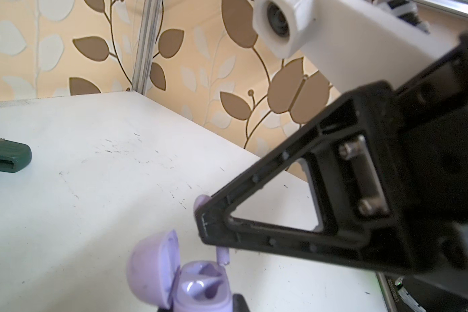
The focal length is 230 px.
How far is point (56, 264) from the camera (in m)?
0.22
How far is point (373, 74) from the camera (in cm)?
9.9
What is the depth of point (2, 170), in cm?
28.0
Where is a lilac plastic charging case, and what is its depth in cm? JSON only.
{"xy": [192, 289], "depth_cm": 7.8}
